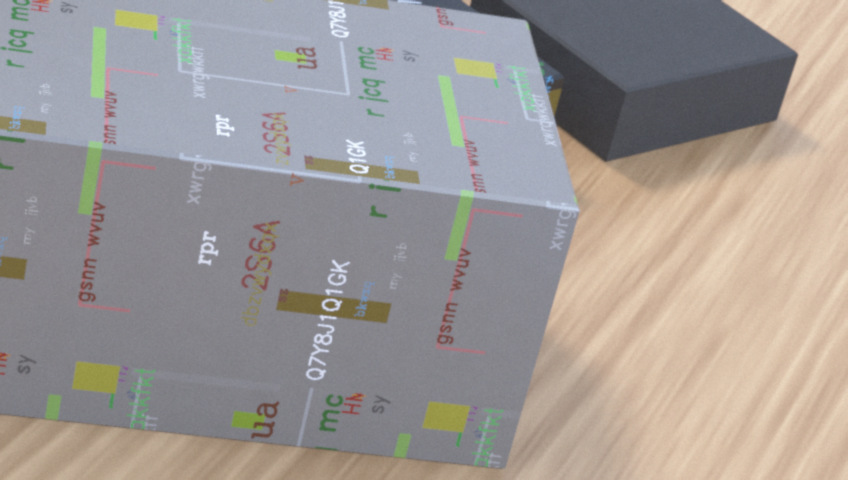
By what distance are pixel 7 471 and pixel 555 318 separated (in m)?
0.137

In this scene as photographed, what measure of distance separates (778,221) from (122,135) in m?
0.208

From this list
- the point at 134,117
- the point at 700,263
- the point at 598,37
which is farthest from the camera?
the point at 598,37

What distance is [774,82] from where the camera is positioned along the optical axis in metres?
0.622

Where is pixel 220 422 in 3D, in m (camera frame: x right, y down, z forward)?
(-0.039, 0.035, 0.467)

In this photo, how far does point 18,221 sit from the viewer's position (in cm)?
43.8

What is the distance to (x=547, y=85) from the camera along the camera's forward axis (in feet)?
1.869

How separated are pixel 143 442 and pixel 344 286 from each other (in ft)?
0.166

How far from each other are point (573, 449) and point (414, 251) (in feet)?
0.218

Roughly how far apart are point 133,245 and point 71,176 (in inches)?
0.72

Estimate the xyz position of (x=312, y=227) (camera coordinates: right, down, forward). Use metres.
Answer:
(-0.020, -0.002, 0.445)

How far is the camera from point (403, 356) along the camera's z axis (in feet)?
1.518

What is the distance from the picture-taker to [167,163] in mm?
434

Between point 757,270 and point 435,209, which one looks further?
point 757,270

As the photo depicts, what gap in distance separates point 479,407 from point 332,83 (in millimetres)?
69

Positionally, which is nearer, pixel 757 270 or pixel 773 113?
pixel 757 270

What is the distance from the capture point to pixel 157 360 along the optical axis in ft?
1.502

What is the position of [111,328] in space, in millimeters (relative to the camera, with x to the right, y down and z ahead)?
(-58, 16, 453)

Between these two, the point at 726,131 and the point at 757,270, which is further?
the point at 726,131

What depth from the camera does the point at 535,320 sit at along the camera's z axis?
1.513 ft

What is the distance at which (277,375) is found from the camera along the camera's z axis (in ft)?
1.517

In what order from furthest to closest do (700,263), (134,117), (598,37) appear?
1. (598,37)
2. (700,263)
3. (134,117)

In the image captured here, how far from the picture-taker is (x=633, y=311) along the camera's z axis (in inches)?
21.28
